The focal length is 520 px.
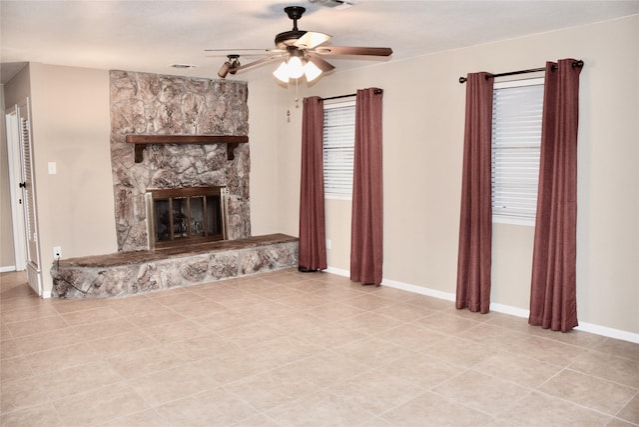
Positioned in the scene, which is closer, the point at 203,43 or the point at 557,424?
the point at 557,424

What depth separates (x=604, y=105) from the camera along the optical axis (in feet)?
12.9

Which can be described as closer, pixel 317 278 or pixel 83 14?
pixel 83 14

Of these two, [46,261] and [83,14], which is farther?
[46,261]

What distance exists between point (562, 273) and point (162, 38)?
12.3 feet

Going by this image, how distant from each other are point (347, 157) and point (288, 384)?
340 cm

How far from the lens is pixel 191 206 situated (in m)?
6.52

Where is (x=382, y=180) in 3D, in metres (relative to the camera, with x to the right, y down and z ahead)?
(0.69, -0.36, 5.62)

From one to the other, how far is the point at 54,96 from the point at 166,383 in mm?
3580

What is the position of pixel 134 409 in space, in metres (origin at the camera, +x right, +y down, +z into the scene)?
(-1.06, 1.12, 2.97)

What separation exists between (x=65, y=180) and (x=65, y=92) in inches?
36.4

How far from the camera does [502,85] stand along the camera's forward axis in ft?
14.9

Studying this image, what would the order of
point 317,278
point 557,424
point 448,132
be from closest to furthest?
point 557,424, point 448,132, point 317,278

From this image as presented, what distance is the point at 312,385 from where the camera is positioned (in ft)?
10.7

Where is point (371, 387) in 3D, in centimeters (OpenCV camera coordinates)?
(33, 108, 323)

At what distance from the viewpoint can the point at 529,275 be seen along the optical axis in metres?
4.48

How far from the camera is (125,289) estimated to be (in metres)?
5.39

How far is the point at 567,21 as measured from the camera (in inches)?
154

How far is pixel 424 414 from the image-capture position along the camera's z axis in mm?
2891

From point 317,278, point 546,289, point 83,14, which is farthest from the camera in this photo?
point 317,278

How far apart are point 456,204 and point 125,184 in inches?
144

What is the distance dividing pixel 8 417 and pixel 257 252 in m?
3.64

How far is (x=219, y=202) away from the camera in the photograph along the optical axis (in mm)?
6734
